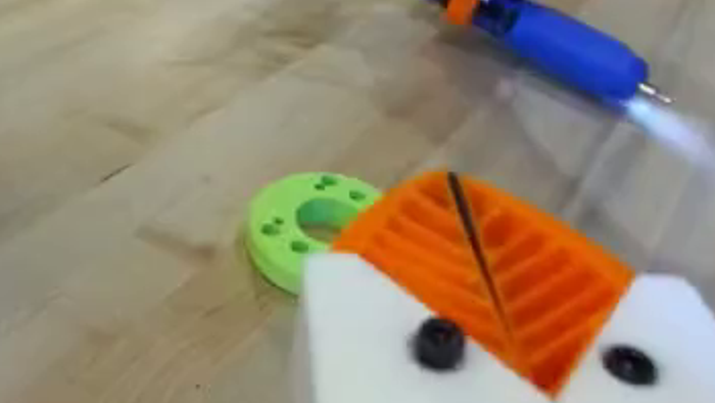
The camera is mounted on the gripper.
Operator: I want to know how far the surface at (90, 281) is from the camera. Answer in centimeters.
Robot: ~36.8 cm.
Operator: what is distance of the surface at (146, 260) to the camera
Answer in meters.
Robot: ~0.385 m.
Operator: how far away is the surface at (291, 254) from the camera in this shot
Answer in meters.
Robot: ~0.383 m.
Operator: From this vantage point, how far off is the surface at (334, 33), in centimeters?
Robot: ~62.3 cm.
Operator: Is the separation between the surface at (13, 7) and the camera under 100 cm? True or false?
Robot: True.
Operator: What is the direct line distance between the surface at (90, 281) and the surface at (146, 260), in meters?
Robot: ~0.031 m.
